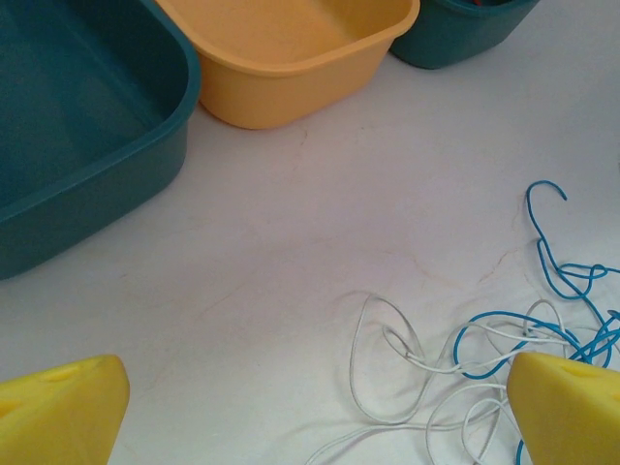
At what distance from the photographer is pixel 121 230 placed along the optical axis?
8.04 inches

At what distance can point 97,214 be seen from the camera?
17.7cm

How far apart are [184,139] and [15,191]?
0.310 feet

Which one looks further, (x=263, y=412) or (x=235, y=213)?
(x=235, y=213)

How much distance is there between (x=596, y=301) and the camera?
0.832ft

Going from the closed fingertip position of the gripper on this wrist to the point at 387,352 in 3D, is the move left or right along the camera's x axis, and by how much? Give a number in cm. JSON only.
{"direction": "right", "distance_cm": 4.0}

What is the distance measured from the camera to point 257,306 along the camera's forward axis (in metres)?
0.20

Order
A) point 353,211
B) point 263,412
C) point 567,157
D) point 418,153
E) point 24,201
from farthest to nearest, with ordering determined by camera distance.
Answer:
1. point 567,157
2. point 418,153
3. point 353,211
4. point 263,412
5. point 24,201

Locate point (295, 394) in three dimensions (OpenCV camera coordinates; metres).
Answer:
(-0.007, 0.081, 0.189)

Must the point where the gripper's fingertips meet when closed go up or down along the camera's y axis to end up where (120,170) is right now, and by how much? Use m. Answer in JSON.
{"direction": "up", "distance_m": 0.061}

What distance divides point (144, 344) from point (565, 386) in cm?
17.2

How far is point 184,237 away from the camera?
21.0cm

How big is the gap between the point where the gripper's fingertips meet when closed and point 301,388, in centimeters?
10.7

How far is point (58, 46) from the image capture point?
241mm

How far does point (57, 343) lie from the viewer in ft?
0.57

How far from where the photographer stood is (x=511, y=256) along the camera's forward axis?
25.4 centimetres

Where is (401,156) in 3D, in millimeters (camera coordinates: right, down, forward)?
(65, -54, 270)

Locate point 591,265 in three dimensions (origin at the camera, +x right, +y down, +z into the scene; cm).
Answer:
(19.8, 2.4, 26.6)

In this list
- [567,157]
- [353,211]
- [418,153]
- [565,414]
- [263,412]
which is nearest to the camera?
[565,414]

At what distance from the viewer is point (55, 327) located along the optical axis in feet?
0.58

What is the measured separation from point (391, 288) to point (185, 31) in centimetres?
17.6

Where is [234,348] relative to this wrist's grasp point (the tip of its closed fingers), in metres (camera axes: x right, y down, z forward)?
(-0.040, 0.024, 0.098)

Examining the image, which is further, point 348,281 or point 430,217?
point 430,217

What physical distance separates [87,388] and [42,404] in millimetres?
12

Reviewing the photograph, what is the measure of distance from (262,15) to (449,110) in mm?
165

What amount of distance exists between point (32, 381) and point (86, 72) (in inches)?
8.79
